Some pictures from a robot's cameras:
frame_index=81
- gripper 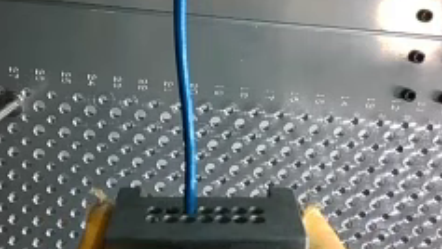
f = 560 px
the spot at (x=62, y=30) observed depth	42.4 centimeters
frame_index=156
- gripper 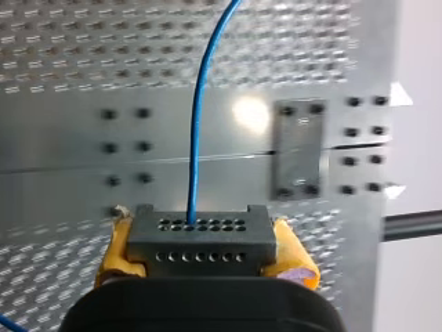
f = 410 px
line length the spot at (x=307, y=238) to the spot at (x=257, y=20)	22.5 centimeters
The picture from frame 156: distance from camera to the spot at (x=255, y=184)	41.8 centimeters
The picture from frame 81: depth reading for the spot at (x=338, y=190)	47.1 centimeters
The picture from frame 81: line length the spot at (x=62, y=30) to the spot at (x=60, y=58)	2.1 centimeters
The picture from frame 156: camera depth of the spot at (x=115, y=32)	35.9 centimeters
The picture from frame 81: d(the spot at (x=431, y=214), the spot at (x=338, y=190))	8.2 centimeters
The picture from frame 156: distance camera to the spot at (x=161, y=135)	38.4 centimeters
